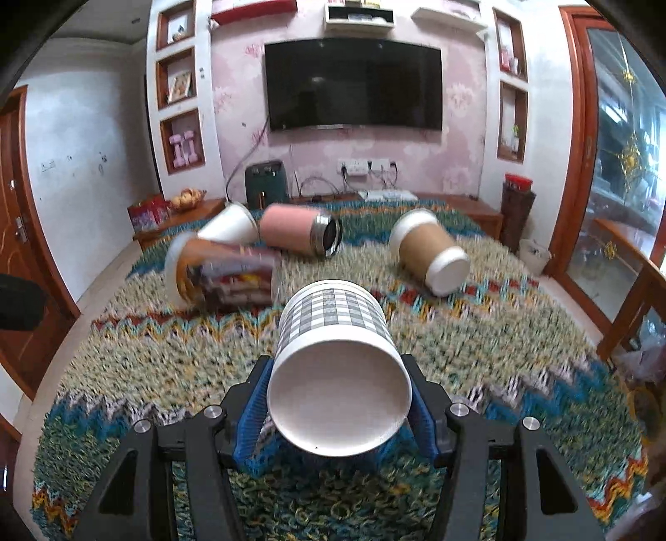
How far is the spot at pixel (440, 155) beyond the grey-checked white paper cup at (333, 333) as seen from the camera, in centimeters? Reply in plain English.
136.8 cm more distance.
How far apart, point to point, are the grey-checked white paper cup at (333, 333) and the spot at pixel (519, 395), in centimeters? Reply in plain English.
About 18.8 cm.
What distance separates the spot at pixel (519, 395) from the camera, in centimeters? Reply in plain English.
The camera is 16.3 cm from the spot at pixel (519, 395).
